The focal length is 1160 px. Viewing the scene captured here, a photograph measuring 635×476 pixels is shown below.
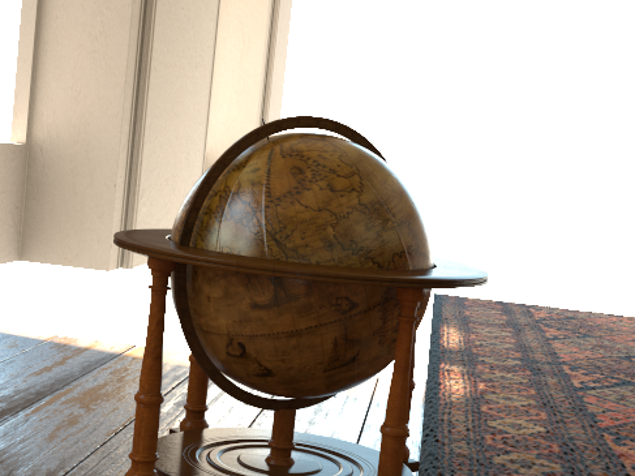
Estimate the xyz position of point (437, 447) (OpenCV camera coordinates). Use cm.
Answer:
(56, 98, 537)

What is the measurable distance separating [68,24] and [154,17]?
876 mm

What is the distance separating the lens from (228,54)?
1894 cm

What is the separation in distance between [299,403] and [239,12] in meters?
15.5

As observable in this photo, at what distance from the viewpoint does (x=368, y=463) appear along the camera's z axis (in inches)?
162

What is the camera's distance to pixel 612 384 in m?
7.67

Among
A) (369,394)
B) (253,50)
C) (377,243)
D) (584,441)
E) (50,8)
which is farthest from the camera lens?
(253,50)

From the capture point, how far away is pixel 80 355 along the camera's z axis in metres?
6.82

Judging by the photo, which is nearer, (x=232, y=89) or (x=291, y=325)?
(x=291, y=325)

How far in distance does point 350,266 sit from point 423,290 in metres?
0.23

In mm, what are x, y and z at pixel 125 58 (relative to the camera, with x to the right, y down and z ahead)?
(-1835, -1720, 11125)

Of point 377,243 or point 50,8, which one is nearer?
point 377,243

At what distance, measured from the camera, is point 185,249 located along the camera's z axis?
353 cm

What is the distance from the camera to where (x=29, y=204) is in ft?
37.1

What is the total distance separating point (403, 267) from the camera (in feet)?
12.0

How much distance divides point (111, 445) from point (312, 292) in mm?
1771

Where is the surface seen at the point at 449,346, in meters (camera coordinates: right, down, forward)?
(0.98, 0.81, 8.58)

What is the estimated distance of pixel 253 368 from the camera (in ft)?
12.1

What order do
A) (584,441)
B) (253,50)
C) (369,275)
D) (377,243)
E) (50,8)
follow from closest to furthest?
(369,275) → (377,243) → (584,441) → (50,8) → (253,50)

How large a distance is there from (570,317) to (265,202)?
822cm

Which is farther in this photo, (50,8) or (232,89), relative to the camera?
(232,89)

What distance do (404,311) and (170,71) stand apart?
30.6ft

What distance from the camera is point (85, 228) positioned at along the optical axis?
36.9 feet
